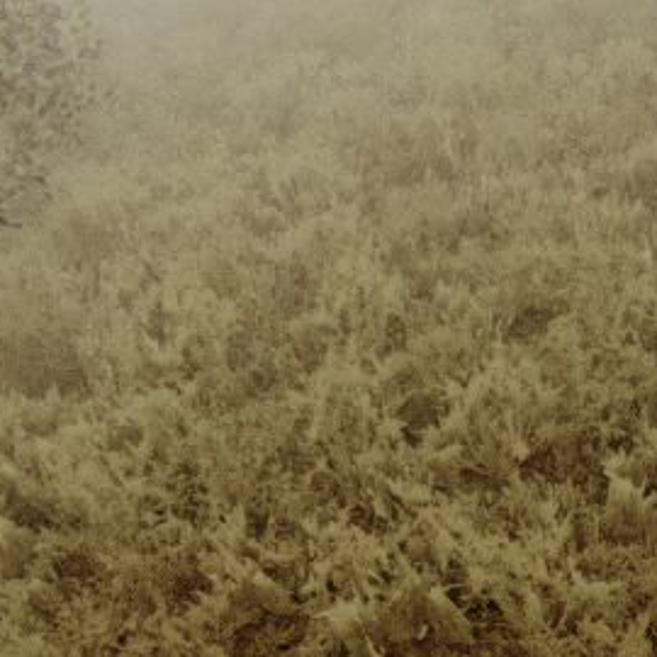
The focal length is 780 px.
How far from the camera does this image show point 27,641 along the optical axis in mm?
2617

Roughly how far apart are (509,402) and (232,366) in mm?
1841

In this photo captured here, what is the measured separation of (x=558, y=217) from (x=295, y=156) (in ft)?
6.70

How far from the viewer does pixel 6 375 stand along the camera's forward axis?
15.7 ft

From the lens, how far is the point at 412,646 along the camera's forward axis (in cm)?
317

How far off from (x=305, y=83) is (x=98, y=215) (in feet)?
8.92

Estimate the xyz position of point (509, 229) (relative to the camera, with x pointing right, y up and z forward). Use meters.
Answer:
(1.14, 0.61, 5.22)

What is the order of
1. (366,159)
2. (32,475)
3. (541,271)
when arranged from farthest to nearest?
(366,159) > (541,271) > (32,475)

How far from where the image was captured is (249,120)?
715 centimetres

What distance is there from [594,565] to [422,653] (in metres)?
0.76

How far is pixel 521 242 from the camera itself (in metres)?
4.51

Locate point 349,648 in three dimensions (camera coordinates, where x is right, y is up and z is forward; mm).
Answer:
(72, -1271, 3008)

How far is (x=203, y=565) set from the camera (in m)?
3.27

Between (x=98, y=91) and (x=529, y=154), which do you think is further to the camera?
(x=98, y=91)

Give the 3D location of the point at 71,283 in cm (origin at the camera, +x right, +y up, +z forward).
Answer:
(-197, 33, 579)

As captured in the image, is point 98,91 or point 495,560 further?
point 98,91

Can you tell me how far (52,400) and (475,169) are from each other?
11.2 ft

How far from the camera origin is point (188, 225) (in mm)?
5687

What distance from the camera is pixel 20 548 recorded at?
3.81 m

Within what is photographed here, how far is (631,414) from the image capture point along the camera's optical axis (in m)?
3.76

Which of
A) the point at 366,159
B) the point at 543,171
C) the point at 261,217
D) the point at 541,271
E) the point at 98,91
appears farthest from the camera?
the point at 98,91

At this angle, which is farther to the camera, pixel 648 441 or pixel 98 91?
pixel 98 91

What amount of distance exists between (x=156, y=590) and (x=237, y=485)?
0.67m
